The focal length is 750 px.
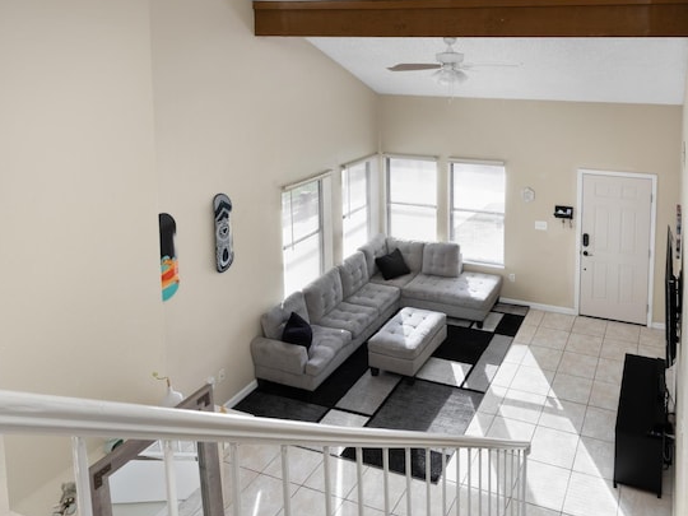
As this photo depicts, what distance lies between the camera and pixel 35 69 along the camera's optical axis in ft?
11.5

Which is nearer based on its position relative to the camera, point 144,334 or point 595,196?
point 144,334

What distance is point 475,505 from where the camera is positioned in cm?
632

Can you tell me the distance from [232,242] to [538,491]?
3650 mm

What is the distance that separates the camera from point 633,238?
30.7ft

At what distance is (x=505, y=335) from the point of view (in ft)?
30.7

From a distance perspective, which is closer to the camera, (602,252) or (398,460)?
(398,460)

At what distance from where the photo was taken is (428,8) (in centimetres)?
636

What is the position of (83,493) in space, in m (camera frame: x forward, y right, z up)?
(0.97, -0.33, -0.30)

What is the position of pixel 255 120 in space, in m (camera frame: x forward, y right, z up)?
(7.62, -0.89, 1.39)

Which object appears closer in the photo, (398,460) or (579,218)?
(398,460)

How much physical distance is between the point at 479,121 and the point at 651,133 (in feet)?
7.09

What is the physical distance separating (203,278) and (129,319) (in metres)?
2.88

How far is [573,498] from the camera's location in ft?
20.5

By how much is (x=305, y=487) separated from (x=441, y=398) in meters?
2.07

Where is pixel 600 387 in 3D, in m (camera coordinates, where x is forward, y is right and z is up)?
(8.02, 2.76, -1.40)

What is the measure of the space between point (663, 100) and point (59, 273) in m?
7.21

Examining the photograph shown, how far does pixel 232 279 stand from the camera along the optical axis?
753 centimetres

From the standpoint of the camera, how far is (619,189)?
9252mm

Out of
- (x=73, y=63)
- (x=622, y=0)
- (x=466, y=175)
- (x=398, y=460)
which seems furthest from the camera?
(x=466, y=175)

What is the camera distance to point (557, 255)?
9.91 meters

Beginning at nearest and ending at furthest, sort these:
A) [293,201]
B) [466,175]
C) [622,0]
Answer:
[622,0] < [293,201] < [466,175]

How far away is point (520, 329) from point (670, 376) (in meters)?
2.56
